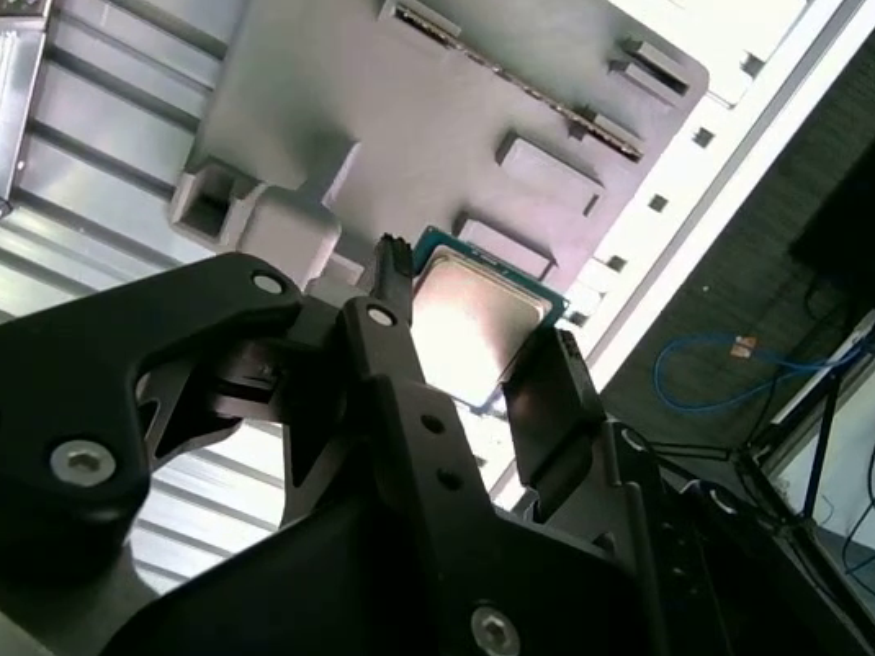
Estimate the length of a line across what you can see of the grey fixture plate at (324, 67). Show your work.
Physical size ≈ 21.7 cm
Edge pixels: (239, 33), (638, 183)
Size in pixels = √((638 − 239)² + (183 − 33)²) = 426 px
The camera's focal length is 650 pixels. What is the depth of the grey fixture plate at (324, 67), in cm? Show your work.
Distance = focal length × physical size / size in pixels = 650 × 21.7 / 426 = 33.1 cm
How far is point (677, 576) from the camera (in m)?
0.084
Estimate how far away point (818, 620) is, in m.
0.095
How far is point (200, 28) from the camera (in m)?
0.315
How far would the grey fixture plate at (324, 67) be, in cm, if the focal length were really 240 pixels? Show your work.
Distance = focal length × physical size / size in pixels = 240 × 21.7 / 426 = 12.2 cm
